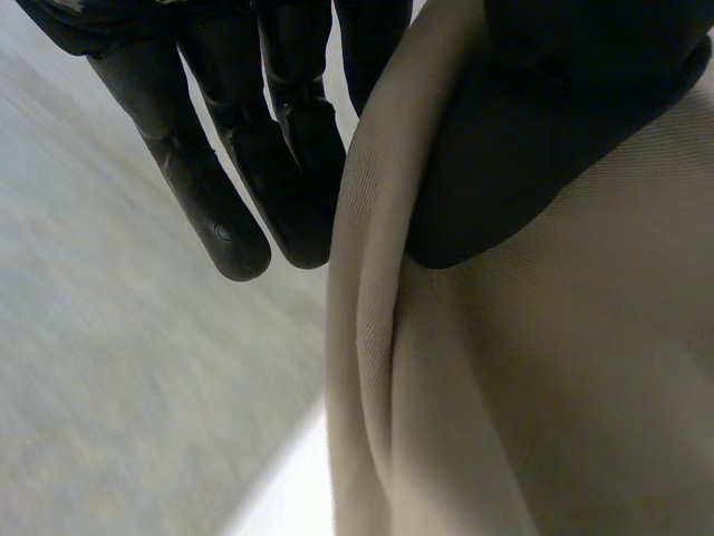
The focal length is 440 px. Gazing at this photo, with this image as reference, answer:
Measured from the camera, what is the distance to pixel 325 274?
25.92 inches

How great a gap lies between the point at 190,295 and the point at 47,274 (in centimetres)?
16.5

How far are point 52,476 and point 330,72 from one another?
0.664 meters

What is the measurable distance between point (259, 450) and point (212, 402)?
0.094m

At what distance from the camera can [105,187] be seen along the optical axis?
0.557m

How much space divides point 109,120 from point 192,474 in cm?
47.4

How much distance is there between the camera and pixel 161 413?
1.839ft

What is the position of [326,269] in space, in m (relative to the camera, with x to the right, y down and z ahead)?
(-0.048, -0.003, 0.659)

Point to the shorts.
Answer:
(558,391)

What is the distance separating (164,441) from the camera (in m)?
0.559

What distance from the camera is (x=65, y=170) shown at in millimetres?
542

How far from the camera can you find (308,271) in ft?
2.131

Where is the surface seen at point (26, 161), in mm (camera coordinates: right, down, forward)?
(-403, -134, 527)

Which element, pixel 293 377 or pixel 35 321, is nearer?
pixel 35 321

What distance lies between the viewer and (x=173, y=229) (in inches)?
23.01

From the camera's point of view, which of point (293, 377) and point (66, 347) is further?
point (293, 377)

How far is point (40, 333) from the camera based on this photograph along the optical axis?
518 mm
